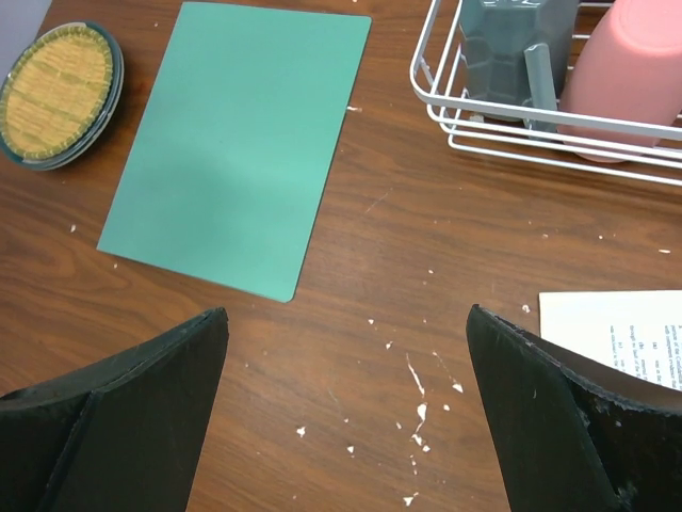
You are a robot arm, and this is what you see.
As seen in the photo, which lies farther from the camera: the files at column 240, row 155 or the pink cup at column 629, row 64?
files
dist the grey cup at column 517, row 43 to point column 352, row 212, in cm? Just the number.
19.1
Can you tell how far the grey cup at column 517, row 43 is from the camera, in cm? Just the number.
27.5
